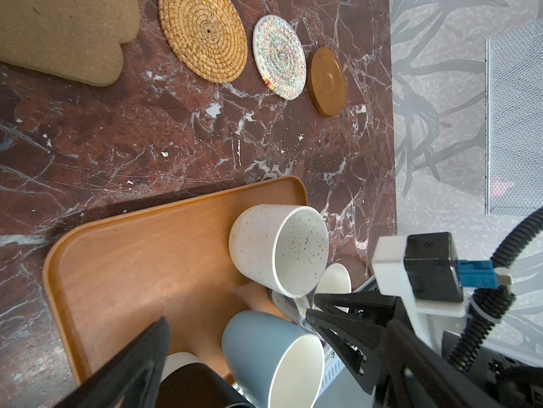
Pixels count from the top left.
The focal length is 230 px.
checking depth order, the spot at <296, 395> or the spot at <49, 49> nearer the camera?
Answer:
spot at <49, 49>
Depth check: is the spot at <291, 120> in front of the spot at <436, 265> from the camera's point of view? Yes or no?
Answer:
no
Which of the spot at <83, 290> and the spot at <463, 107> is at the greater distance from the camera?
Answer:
spot at <463, 107>
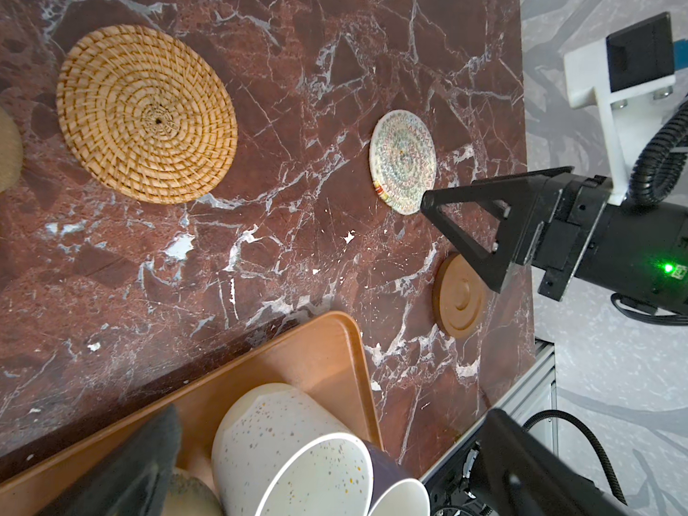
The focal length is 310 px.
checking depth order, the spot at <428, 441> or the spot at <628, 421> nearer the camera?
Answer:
spot at <428, 441>
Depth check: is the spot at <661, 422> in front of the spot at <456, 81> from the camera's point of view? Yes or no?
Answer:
no
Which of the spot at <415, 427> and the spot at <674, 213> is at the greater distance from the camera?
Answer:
spot at <415, 427>
